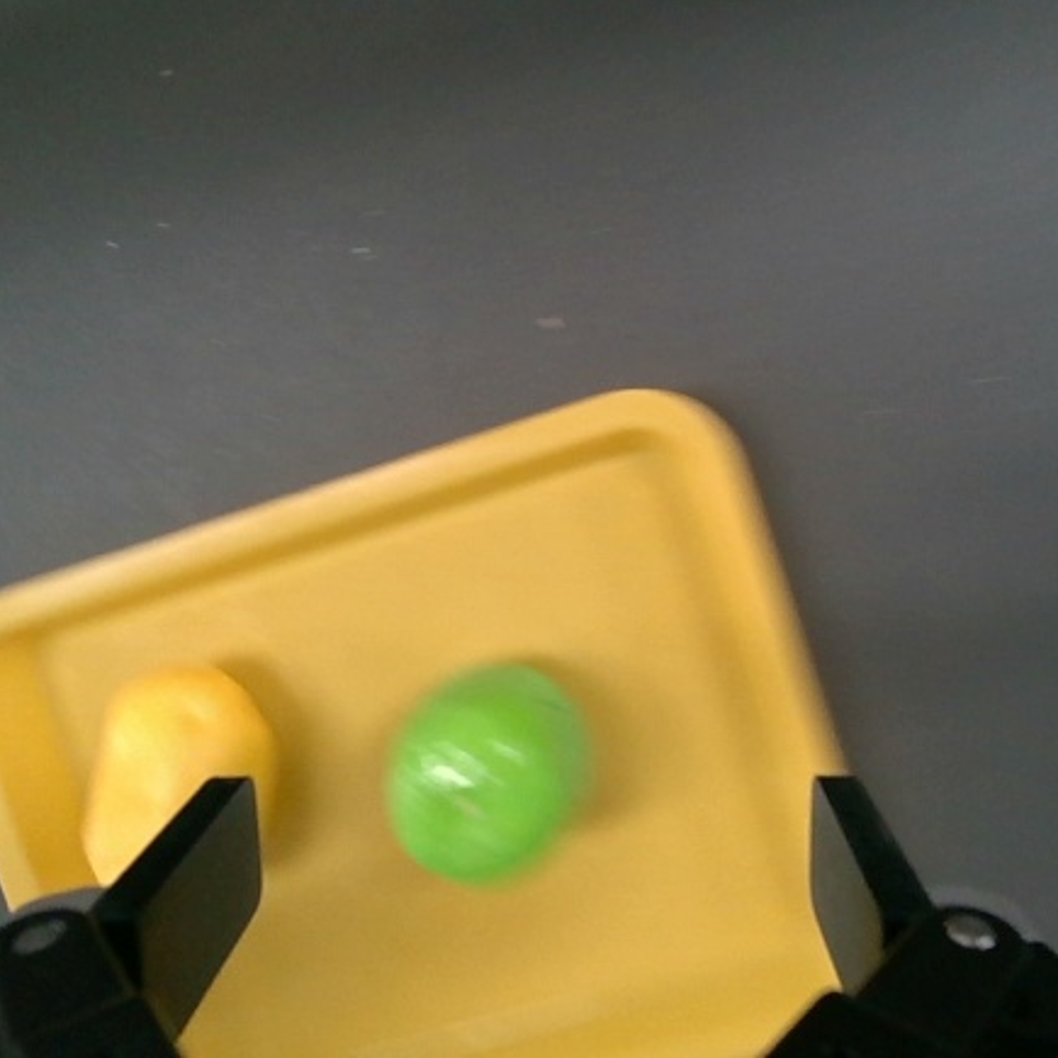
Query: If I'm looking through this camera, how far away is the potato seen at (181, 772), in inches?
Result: Maybe 13.4 in.
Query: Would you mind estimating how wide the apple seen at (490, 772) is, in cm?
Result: Probably around 8.1 cm.
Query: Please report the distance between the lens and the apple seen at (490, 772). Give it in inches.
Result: 12.6 in from the camera.
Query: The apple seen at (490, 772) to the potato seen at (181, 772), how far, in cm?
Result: Roughly 11.6 cm in a straight line.
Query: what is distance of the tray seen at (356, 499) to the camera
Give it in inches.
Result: 13.9 in, roughly.
